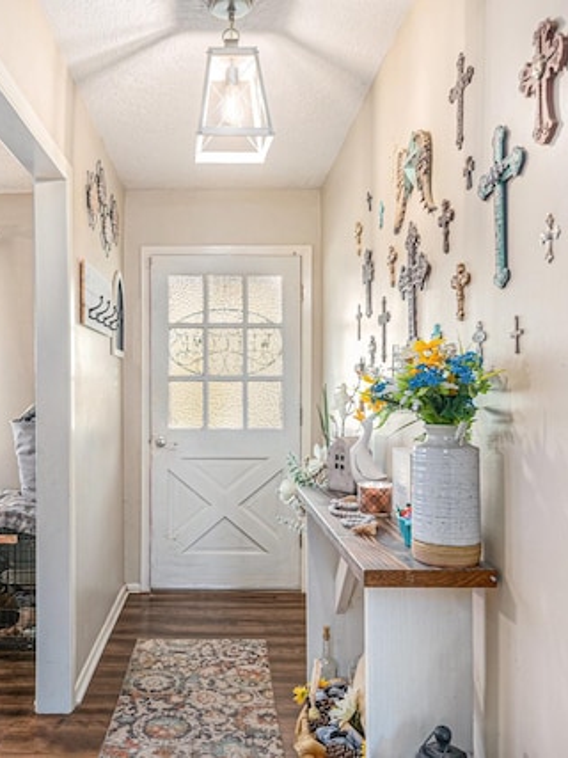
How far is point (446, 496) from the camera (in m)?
1.364
